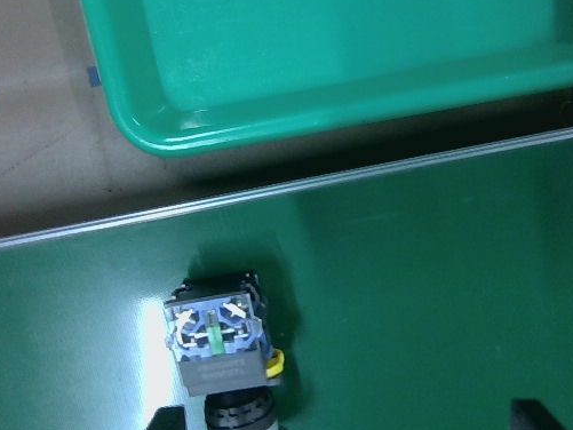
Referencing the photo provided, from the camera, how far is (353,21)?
0.259 meters

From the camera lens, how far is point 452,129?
27.3 centimetres

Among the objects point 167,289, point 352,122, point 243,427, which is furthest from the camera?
point 352,122

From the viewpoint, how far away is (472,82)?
9.45 inches

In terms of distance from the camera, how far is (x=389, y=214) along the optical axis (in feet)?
0.703

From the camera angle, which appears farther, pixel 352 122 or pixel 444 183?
pixel 352 122

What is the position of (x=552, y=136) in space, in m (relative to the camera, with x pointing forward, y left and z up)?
(0.207, -0.105, 0.031)

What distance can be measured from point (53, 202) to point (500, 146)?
8.94 inches

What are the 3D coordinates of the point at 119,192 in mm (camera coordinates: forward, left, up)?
(288, 89, 12)

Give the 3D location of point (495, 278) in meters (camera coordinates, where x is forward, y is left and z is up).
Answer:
(0.217, -0.087, -0.026)

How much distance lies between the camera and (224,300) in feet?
0.663

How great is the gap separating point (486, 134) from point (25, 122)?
0.786 feet

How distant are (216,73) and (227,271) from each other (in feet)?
0.348

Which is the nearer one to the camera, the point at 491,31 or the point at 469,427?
the point at 469,427

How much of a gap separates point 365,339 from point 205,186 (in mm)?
119

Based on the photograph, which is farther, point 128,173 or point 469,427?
point 128,173

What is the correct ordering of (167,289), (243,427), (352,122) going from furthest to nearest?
(352,122) → (167,289) → (243,427)

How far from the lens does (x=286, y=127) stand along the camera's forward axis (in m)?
0.248

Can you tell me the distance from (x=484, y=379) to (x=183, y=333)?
0.129 meters

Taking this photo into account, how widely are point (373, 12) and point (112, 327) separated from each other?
0.189 metres

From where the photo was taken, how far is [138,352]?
230mm

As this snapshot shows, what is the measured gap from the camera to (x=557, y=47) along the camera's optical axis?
0.250m

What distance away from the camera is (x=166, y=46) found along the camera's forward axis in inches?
10.54
